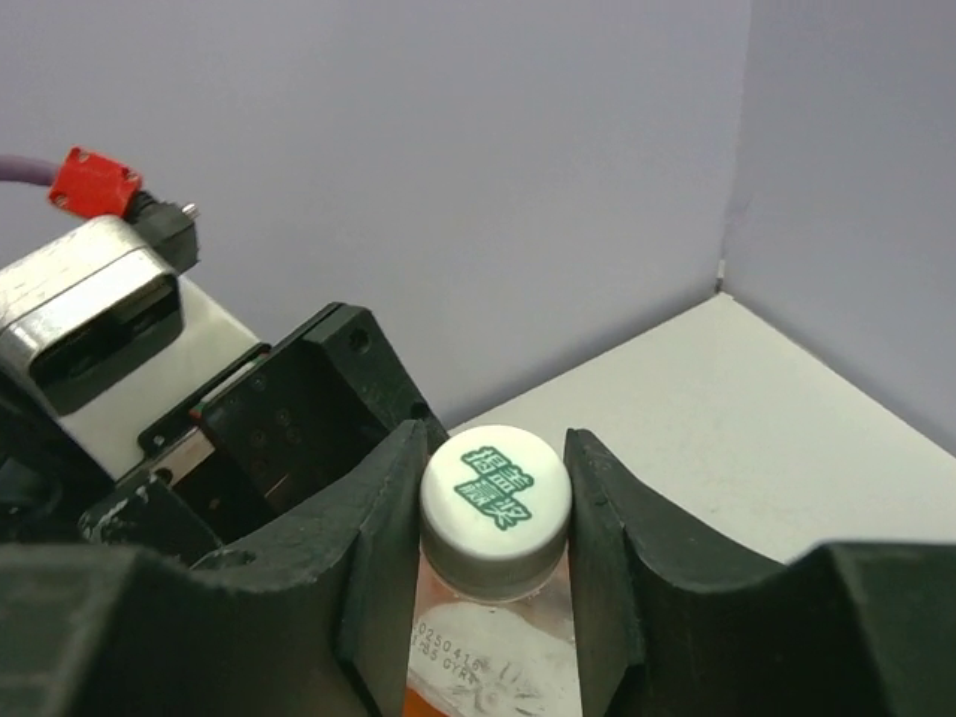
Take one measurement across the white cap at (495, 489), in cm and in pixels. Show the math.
Physical size ≈ 3.3 cm
Endpoints: (495, 426), (495, 601)
Size in pixels = 601 - 426 = 175 px
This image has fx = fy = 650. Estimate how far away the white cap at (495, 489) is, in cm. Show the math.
Distance = focal length × physical size / size in pixels = 650 × 3.3 / 175 = 12.3 cm
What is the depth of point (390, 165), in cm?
61.7
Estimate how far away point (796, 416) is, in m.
0.831
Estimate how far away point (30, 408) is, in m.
0.227
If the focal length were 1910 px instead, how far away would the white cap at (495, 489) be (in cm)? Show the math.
Distance = focal length × physical size / size in pixels = 1910 × 3.3 / 175 = 36.0 cm
